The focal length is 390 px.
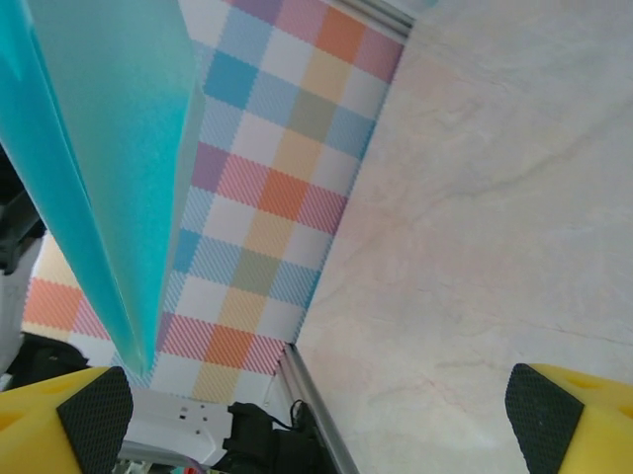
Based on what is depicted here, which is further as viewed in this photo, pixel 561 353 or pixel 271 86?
pixel 271 86

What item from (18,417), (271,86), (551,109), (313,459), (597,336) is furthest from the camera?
(271,86)

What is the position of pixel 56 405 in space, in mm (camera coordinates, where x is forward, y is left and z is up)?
(70, 47, -31)

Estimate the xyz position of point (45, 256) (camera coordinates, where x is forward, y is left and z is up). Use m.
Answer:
(0.703, 0.485, -0.032)

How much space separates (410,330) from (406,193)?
0.687 feet

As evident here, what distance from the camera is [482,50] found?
1.645 ft

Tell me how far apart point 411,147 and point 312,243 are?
33.0cm

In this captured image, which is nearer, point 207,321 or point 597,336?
point 597,336

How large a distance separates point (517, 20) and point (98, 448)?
1.827ft

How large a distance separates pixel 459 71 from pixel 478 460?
477 millimetres

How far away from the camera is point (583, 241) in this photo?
0.291 m

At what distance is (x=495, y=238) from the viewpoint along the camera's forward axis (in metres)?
0.376

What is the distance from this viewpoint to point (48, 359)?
43.3cm

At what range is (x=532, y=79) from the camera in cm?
39.7

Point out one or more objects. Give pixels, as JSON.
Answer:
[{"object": "plane", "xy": [109, 148]}]

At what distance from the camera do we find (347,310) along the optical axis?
0.631 m

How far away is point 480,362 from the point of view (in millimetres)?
345

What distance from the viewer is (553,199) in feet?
1.072
